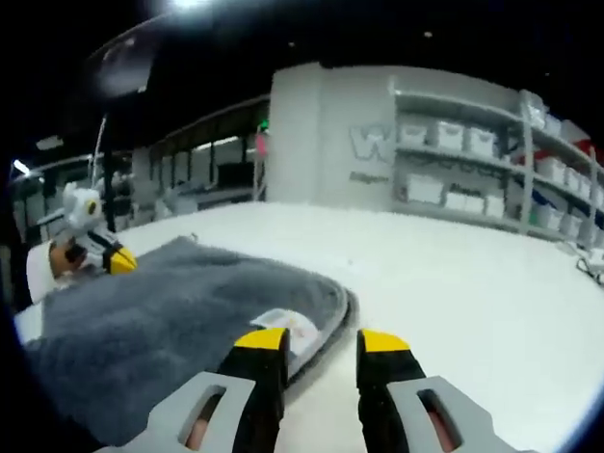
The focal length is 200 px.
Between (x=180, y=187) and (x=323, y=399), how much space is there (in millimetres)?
2726

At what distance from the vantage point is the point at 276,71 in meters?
2.464

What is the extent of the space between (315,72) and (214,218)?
8.794 feet

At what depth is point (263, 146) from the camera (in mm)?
2760

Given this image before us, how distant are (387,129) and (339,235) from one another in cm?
221.5

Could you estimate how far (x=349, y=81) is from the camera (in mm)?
2130

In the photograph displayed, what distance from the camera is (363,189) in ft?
7.825

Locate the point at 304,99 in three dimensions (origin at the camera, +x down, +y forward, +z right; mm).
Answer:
(-1742, 2418, 11)

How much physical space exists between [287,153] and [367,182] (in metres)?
1.140

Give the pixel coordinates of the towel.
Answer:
(169, 333)

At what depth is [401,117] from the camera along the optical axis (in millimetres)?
1963

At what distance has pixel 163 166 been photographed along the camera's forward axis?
458.2 centimetres

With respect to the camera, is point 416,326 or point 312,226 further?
point 312,226

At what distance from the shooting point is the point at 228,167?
10.951 feet

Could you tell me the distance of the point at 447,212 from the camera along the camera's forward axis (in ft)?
5.489

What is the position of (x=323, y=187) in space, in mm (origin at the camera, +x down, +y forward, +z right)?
(-503, 2589, 270)

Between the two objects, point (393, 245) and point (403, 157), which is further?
point (403, 157)

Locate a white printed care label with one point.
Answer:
(301, 330)

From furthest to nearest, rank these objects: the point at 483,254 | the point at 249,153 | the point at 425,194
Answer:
the point at 249,153
the point at 425,194
the point at 483,254
